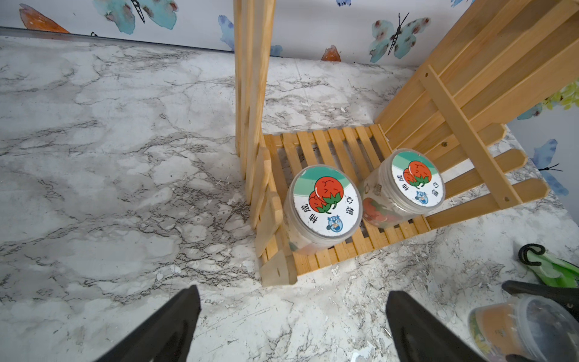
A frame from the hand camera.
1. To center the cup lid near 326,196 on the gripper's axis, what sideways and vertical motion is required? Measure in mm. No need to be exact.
Right 37 millimeters / down 21 millimeters
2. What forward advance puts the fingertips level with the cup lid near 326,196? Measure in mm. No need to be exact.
125 millimeters
